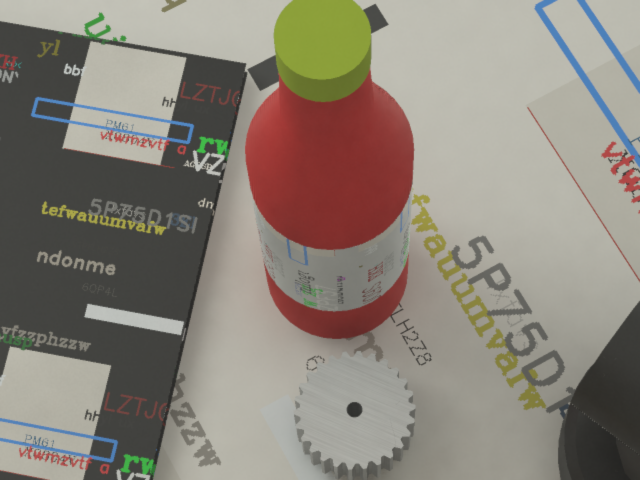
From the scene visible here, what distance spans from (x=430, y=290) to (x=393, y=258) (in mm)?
76

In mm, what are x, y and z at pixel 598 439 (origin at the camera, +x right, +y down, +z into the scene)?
(109, 78, 725)

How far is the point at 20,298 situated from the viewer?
0.777m

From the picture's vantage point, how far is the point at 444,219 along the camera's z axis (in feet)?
2.604

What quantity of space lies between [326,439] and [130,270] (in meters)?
0.113

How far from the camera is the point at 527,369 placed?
771mm

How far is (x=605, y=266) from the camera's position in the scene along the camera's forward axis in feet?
2.575

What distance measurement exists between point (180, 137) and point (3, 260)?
92mm

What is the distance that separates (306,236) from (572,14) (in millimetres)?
225

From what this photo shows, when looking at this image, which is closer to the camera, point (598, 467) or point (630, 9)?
point (598, 467)

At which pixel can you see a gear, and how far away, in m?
(348, 399), 0.744 m

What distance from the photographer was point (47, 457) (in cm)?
75.4

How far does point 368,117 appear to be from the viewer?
2.008ft

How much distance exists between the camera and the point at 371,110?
613mm

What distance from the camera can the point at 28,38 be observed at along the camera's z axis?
0.816 meters

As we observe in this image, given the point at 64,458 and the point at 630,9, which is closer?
the point at 64,458

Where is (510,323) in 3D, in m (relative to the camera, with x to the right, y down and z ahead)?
(0.080, 0.035, 0.778)
